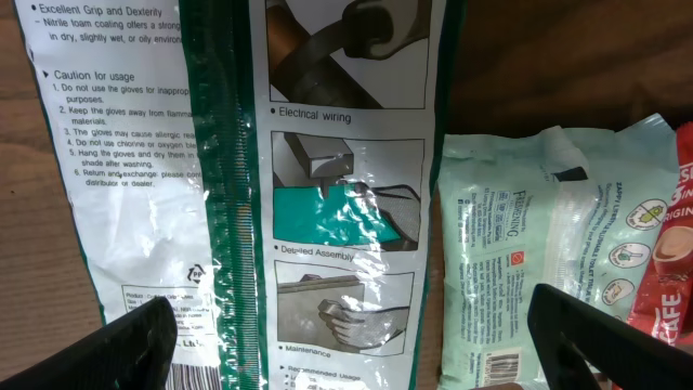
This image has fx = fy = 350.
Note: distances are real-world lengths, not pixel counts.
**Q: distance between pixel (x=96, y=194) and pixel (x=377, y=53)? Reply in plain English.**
From pixel (x=96, y=194) to pixel (x=377, y=53) it is 10.8 cm.

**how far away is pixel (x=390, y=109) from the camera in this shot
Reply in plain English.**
The distance between the lens and pixel (x=390, y=109) is 10.7 cm.

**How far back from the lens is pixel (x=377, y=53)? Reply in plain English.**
The camera sees pixel (x=377, y=53) at a depth of 10.1 cm.

